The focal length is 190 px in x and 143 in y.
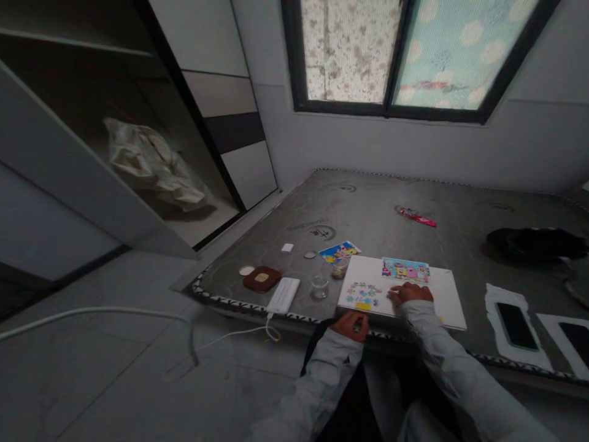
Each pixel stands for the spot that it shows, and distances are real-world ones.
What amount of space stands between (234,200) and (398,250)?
1.365 metres

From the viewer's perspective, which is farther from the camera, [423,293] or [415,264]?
[415,264]

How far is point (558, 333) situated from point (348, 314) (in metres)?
0.731

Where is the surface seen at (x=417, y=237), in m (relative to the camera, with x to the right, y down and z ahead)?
(0.623, 0.116, 0.843)

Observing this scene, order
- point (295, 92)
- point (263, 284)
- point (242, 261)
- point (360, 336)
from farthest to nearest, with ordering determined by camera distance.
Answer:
point (295, 92) > point (242, 261) > point (263, 284) > point (360, 336)

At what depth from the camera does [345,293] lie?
535 millimetres

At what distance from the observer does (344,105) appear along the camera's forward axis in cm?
134.4

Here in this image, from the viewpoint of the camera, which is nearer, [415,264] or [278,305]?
[415,264]

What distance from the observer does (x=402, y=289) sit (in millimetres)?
438

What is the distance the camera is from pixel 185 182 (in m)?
1.381

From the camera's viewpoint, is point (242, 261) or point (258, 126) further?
point (258, 126)

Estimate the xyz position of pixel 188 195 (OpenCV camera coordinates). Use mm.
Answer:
(-654, -216, 1468)

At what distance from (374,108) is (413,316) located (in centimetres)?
162.4

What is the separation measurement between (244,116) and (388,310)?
64.00 inches

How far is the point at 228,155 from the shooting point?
1.388 meters

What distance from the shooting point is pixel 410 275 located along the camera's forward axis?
53.8cm

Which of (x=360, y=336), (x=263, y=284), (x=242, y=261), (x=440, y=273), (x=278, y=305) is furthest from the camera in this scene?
(x=242, y=261)

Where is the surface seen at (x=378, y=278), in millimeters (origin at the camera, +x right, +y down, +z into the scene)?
(264, 242, 548)

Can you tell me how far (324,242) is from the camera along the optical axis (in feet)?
2.873

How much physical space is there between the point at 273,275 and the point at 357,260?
12.90 inches

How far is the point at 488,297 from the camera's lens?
1.717 feet

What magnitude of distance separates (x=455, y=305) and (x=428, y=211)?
0.772 metres

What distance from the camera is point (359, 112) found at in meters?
1.313
